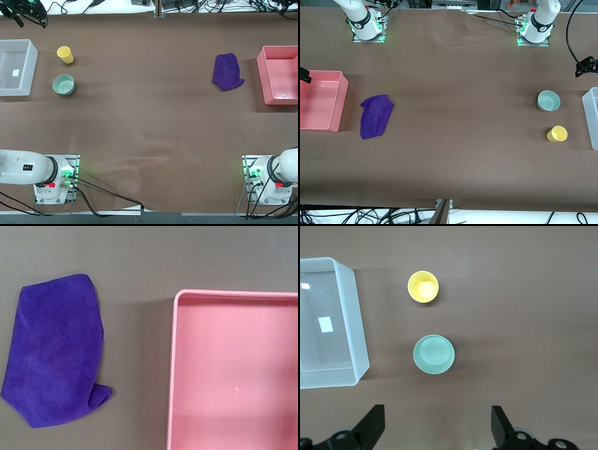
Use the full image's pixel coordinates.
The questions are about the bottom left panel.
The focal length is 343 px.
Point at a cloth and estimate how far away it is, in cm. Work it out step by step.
Location: (57, 349)
Edge pixels: (41, 284), (60, 423)
Size in the image = √((60 - 41)² + (423 - 284)²) = 140 px
Physical size ≈ 23.2 cm
Distance = focal length × physical size / size in the image = 343 × 23.2 / 140 = 56.8 cm
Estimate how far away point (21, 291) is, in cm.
53.7
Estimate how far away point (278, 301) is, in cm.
54.0
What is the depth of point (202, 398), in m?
0.575
